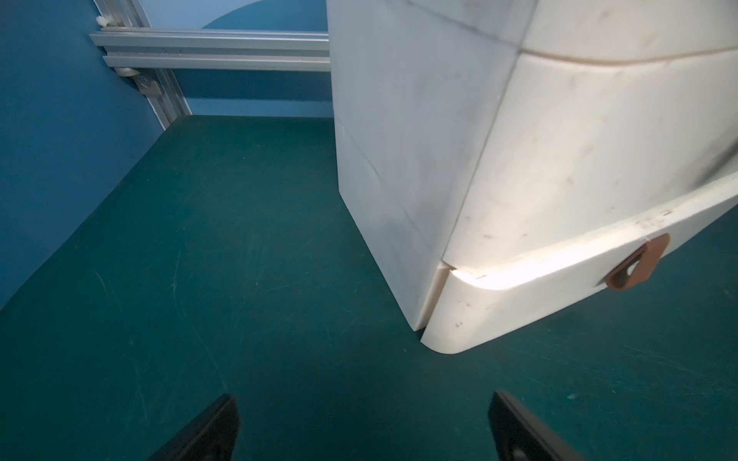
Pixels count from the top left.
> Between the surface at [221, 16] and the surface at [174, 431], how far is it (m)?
0.406
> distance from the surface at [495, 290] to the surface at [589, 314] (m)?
0.129
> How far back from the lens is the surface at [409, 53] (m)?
0.101
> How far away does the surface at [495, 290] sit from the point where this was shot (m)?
0.115
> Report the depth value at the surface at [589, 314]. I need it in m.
0.186
